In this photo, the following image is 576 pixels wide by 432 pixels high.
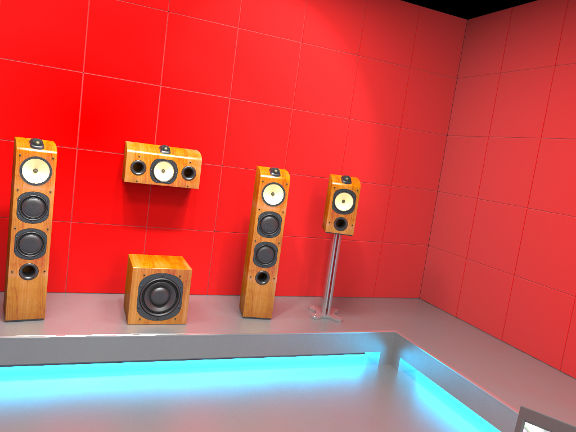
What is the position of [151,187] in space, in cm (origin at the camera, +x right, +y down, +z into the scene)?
(-97, -20, 355)

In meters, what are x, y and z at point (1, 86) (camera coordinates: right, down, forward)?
(-1.79, -0.81, 3.11)

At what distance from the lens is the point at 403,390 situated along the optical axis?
3229mm

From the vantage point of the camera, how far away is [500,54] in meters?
3.92

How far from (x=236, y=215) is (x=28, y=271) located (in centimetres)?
146

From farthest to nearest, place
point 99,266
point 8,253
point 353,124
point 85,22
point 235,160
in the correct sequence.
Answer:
1. point 353,124
2. point 235,160
3. point 99,266
4. point 85,22
5. point 8,253

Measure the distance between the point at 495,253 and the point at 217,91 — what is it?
2.42 metres

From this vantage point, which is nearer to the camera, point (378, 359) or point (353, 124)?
point (378, 359)

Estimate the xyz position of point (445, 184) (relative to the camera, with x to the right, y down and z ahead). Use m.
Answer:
(1.39, -0.28, 4.41)

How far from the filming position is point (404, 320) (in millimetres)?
3880

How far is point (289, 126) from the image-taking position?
12.7 ft

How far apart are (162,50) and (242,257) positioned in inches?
63.8

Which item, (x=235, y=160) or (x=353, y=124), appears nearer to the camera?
(x=235, y=160)

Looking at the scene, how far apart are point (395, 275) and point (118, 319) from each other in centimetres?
244

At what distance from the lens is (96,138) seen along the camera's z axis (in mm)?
3367

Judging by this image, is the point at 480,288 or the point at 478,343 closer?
the point at 478,343

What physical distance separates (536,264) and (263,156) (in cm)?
211

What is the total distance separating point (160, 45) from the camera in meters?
3.42

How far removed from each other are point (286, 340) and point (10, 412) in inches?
62.5

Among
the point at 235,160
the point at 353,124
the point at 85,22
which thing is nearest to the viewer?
the point at 85,22

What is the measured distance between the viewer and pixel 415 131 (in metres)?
4.30

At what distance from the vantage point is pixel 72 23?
3.20 meters

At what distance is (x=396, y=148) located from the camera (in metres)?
4.26
